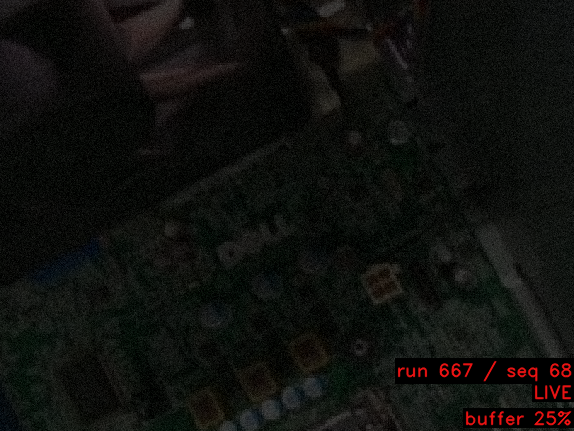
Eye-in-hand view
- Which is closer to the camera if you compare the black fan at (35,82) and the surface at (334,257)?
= black fan at (35,82)
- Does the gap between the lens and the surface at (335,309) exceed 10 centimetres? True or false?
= True.
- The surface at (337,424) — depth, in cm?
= 21.1
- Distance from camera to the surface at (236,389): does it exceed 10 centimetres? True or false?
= True.
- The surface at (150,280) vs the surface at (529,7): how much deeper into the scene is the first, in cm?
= 11.4
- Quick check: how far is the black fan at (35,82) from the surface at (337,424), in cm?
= 13.7
